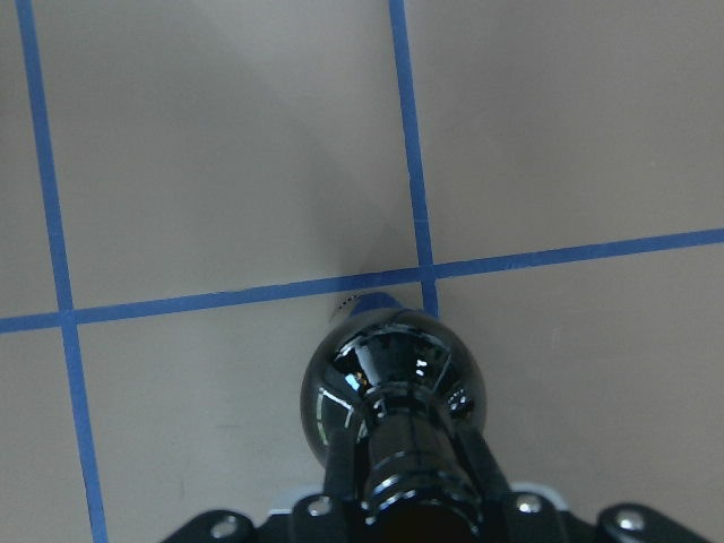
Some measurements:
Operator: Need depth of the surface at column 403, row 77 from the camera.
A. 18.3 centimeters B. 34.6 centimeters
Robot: B. 34.6 centimeters
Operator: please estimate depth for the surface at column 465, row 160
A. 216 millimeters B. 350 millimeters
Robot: B. 350 millimeters
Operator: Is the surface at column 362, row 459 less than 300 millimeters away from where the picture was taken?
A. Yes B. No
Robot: A. Yes
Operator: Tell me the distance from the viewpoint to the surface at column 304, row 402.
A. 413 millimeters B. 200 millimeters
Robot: B. 200 millimeters
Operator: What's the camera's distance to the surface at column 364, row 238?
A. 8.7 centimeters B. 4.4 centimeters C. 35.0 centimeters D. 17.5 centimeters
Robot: C. 35.0 centimeters
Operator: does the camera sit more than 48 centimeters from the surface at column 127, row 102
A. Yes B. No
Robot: B. No
